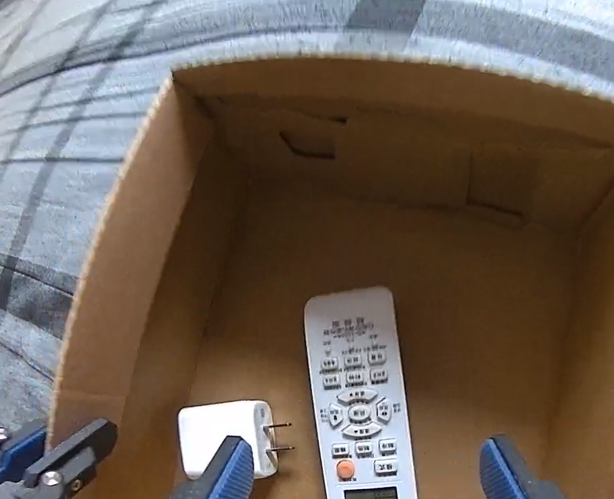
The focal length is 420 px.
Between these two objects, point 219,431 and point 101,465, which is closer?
point 101,465

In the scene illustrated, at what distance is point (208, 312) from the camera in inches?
9.88

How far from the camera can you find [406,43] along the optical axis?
28.2 centimetres

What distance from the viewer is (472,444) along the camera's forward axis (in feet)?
0.602

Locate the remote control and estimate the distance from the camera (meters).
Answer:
(360,413), 0.187 meters

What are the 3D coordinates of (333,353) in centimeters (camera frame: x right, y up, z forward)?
(1.3, -5.1, 20.0)

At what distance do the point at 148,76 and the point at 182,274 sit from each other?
26.1 centimetres

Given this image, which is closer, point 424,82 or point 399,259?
point 424,82

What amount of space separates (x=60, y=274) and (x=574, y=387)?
37.4 centimetres

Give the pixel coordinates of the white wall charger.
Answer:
(215,425)

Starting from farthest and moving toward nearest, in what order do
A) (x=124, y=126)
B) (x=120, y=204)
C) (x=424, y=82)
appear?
1. (x=124, y=126)
2. (x=120, y=204)
3. (x=424, y=82)

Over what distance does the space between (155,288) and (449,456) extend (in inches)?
6.70

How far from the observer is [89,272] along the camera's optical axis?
0.159m

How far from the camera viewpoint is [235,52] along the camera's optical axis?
0.335m

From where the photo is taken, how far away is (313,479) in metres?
0.201

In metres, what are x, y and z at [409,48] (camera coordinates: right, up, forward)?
(0.069, 0.154, 0.279)

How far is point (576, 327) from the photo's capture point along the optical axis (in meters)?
0.172

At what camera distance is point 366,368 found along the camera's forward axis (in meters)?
0.193

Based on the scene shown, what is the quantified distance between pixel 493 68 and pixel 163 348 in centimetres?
20.1
